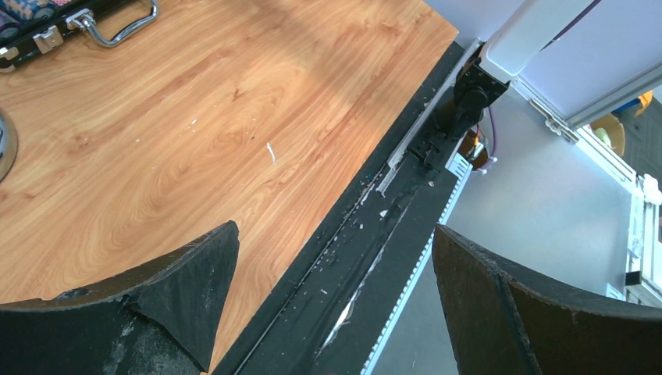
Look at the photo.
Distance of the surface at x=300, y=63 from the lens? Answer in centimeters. About 54 cm
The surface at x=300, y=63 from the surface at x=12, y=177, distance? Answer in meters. About 0.39 m
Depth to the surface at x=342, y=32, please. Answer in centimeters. About 61 cm
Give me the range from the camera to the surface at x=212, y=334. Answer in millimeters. About 121 mm
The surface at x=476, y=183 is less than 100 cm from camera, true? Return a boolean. True
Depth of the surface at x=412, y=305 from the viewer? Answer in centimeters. About 45 cm
